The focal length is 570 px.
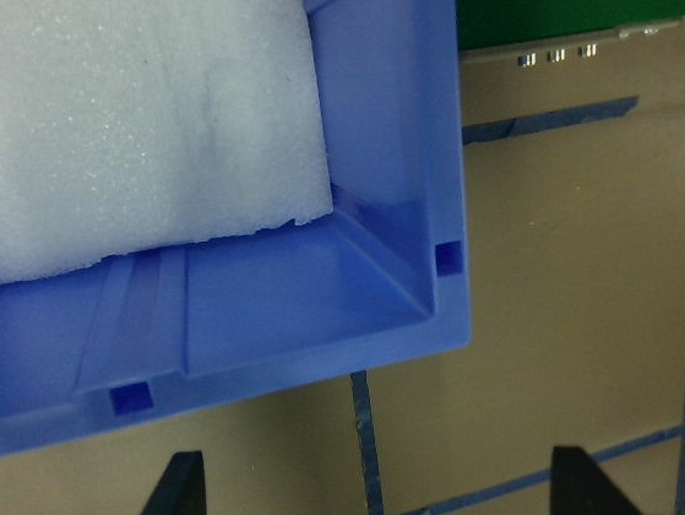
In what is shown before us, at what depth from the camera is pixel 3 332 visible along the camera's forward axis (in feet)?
0.654

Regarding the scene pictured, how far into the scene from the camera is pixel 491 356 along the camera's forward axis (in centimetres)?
35.4

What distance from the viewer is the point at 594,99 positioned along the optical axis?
12.70 inches

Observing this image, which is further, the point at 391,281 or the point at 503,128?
the point at 503,128

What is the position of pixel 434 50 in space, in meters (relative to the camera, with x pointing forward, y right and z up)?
(0.149, 0.024, 0.054)

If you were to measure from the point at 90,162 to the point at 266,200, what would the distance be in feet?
0.246

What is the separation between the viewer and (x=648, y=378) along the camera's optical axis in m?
0.395

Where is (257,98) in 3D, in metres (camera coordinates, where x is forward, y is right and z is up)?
(0.244, -0.036, 0.068)

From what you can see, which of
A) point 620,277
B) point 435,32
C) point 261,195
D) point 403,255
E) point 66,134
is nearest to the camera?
point 435,32

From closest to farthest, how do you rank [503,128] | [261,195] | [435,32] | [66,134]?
[435,32]
[66,134]
[261,195]
[503,128]

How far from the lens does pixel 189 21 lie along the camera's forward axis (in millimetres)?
228

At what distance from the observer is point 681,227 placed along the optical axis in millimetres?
365

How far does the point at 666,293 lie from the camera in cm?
37.7

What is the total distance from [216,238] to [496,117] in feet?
0.537

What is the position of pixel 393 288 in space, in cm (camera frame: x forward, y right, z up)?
(19.5, 1.8, -1.1)

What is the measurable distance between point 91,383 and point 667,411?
401 millimetres

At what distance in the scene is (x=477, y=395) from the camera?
0.360 metres

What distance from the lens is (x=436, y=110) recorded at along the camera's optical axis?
15.4 centimetres

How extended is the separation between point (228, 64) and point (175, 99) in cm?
2.7

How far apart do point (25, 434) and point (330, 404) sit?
0.669ft

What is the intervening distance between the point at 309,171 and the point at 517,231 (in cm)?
14.1

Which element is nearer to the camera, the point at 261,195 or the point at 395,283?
the point at 395,283

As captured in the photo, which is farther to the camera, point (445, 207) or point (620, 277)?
point (620, 277)
